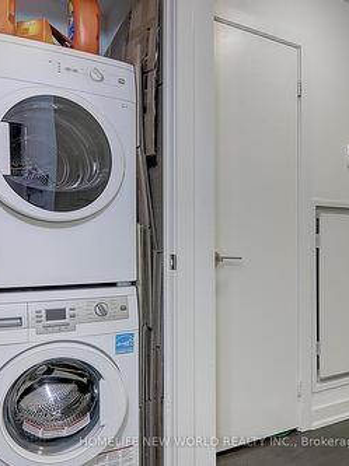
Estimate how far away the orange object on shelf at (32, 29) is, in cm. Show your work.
Endpoints: (15, 29), (54, 39)
Physical span ≈ 15.7 cm
Apparent span = √((54 − 15)² + (39 − 29)²) = 40 px
Focal length ≈ 410 px
Distance from the camera = focal length × physical span / apparent span = 410 × 15.7 / 40 = 160.9 cm
